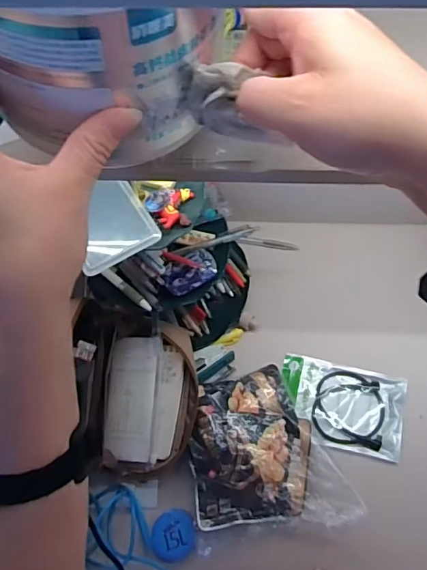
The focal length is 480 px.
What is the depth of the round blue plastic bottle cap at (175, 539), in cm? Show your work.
Edges: (173, 509), (173, 563)
Real size ~ 6.7 cm
Size in the image = 563 - 509 = 54 px
Distance = focal length * real size / size in the image = 480 * 6.7 / 54 = 59.6 cm
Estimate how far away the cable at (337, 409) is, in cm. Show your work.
Edges: (282, 373), (404, 402)
Real size ~ 17.4 cm
Size in the image = sqrt((404 - 282)**2 + (402 - 373)**2) = 125 px
Distance = focal length * real size / size in the image = 480 * 17.4 / 125 = 66.8 cm
